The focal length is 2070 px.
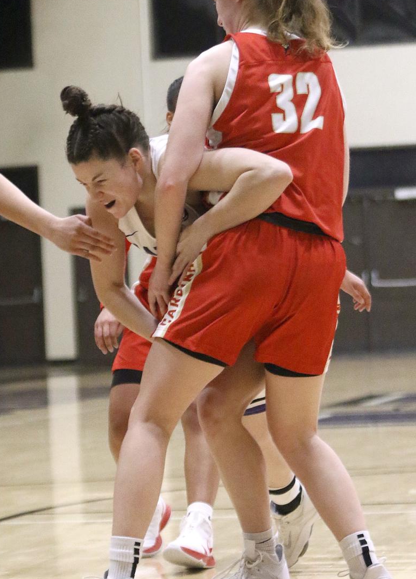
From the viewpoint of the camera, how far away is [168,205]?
472cm

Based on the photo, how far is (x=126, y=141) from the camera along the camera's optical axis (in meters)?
4.93

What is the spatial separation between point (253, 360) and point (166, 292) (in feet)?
0.92

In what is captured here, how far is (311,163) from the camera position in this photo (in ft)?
15.8

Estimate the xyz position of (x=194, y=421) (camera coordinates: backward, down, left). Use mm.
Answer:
(-6695, 427, 44)

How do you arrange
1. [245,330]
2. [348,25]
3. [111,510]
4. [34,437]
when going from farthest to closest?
[348,25] > [34,437] > [111,510] > [245,330]

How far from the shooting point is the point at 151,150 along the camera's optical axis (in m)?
5.18

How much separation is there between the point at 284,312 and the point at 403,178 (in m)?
24.0

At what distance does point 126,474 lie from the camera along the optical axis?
15.4 feet

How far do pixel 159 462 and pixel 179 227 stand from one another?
1.81 ft

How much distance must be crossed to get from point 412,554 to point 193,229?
161 centimetres

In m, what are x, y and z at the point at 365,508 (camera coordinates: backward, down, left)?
(-7.51, 0.80, -0.57)

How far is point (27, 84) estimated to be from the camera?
30.2 m

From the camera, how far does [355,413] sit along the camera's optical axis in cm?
1400

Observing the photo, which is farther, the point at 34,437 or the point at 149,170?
the point at 34,437

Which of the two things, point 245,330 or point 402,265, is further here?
point 402,265

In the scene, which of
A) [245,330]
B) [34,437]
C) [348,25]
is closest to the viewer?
[245,330]

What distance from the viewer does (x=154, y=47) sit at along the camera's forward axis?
29344mm

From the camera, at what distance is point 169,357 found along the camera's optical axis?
473 cm

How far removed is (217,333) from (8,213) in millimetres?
833

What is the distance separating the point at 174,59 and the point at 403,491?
70.7 ft

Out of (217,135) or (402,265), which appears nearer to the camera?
(217,135)

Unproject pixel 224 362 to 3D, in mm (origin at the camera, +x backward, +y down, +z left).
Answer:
(-4702, 167, -38)
